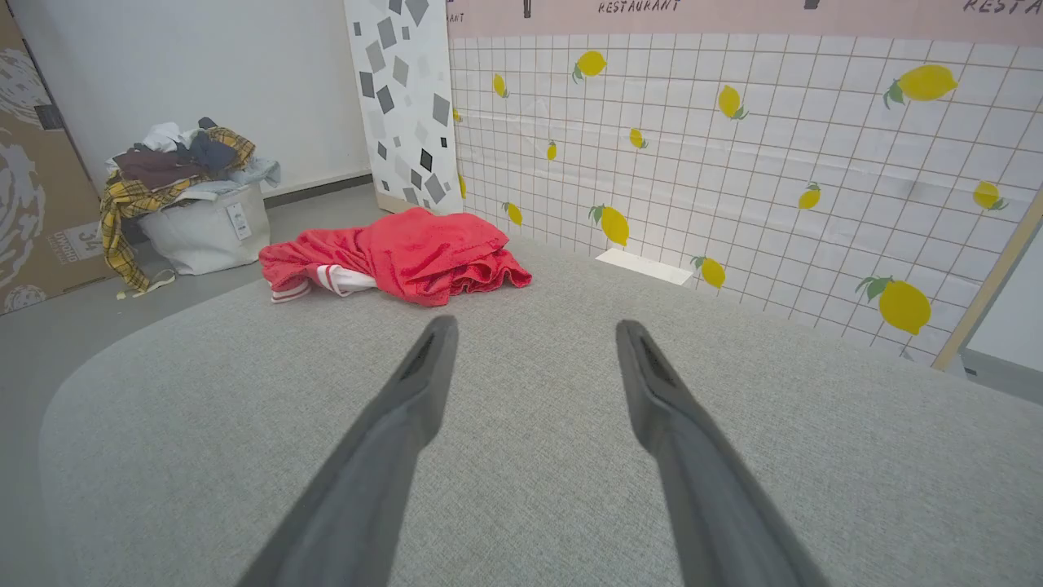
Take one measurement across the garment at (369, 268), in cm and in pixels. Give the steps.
Actual size ≈ 24.7 cm
Opposite edges: (272, 290), (507, 239)
Size in the image = √((507 − 272)² + (290 − 239)²) = 240 px
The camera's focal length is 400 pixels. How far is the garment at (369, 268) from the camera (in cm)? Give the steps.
Distance from the camera = focal length × actual size / size in the image = 400 × 24.7 / 240 = 41.2 cm
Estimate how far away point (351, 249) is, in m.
0.405
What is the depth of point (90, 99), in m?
1.234
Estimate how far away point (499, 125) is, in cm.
110.4
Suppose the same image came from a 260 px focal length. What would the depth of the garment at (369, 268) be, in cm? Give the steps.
Distance from the camera = focal length × actual size / size in the image = 260 × 24.7 / 240 = 26.8 cm
